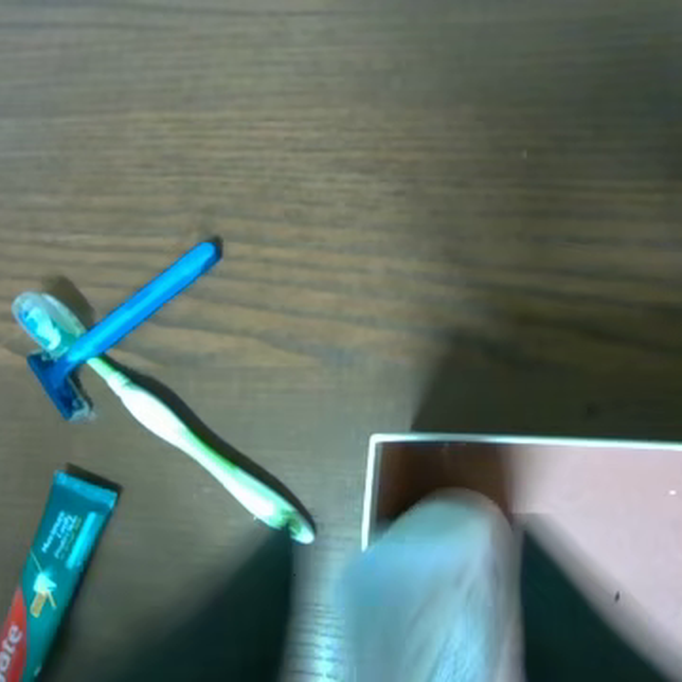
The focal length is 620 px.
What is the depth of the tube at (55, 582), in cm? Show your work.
True size ~ 2.6 cm
Endpoints: (23, 571), (75, 589)
Apparent size = sqrt((75 - 23)**2 + (589 - 571)**2) = 55 px
Distance from the camera = focal length * true size / apparent size = 620 * 2.6 / 55 = 29.3 cm
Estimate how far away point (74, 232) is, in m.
0.334
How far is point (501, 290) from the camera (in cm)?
29.5
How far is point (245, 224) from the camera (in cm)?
32.0
